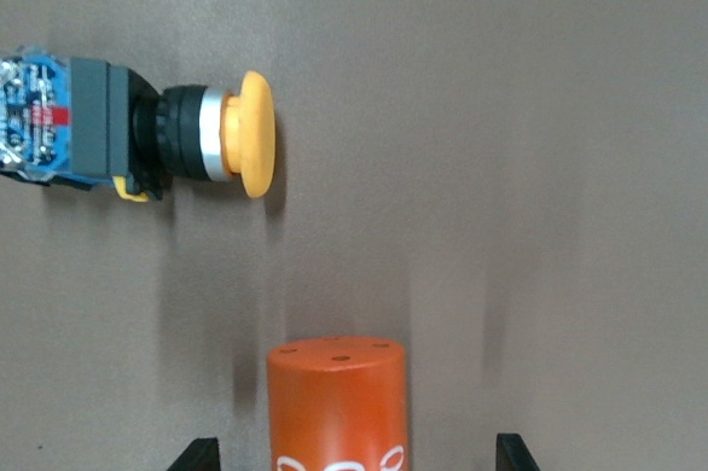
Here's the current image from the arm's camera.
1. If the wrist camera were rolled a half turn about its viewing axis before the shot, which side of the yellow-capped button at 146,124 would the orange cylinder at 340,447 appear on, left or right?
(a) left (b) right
a
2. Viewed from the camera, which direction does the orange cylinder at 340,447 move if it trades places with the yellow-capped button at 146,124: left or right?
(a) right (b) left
b
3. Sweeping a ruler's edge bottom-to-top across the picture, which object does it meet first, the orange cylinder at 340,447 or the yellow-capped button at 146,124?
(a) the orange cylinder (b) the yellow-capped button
a
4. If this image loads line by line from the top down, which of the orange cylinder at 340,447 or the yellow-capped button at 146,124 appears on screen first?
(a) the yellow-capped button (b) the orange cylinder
a
